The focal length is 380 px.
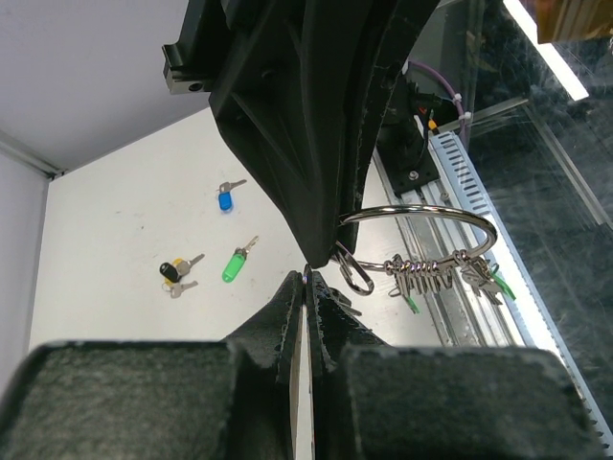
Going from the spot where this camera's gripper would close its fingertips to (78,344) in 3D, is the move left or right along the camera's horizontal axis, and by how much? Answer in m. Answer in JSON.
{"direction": "left", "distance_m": 0.022}

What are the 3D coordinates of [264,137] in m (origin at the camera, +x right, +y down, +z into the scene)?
(-0.018, -0.042, 0.163)

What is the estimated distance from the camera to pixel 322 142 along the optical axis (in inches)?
5.05

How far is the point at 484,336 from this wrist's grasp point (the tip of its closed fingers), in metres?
0.39

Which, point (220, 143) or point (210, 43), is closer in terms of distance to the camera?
point (210, 43)

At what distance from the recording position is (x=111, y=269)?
694 mm

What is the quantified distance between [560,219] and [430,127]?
0.23m

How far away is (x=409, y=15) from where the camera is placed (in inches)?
4.62

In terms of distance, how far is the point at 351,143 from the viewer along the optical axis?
0.14 metres

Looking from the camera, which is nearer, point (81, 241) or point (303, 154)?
point (303, 154)

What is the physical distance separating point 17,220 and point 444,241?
84.8 centimetres

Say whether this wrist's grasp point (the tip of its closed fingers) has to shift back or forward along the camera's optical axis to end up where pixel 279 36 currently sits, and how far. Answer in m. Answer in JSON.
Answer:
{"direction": "back", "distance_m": 0.031}

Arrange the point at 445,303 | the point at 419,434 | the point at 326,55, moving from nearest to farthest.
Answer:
the point at 419,434 → the point at 326,55 → the point at 445,303

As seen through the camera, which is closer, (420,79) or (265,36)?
(265,36)

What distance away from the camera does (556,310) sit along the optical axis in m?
0.44

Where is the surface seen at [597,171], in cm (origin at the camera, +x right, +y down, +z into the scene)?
(37.6, -8.1, 48.0)

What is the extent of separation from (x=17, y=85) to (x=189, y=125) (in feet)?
1.05

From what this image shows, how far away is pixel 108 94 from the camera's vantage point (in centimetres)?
76.2

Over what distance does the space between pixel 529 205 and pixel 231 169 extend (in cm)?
48.1

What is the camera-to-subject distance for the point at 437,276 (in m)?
0.21

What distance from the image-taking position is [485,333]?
0.45 metres

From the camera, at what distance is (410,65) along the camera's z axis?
0.64 meters

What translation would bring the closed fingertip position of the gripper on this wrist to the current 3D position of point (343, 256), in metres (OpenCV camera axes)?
(0.016, -0.008, 0.014)

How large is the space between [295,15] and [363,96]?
3.4 centimetres

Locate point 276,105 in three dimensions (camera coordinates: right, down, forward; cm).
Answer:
(-1.2, -4.9, 14.5)

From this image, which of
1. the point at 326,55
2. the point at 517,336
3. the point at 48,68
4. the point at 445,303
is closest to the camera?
the point at 326,55

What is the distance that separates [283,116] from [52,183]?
0.92 meters
